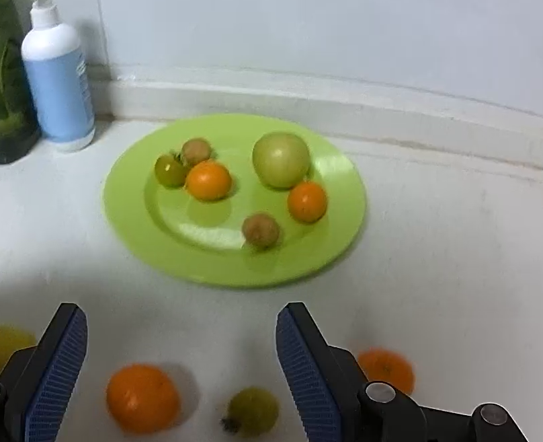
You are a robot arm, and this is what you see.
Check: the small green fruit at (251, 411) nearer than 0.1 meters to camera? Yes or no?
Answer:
No
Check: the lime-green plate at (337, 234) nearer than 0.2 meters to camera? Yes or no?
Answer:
No
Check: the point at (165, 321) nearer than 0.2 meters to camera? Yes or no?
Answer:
No
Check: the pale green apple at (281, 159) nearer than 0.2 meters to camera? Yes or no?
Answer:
No
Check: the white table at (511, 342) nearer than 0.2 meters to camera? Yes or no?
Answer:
No
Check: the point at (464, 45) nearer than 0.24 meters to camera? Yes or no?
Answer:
No
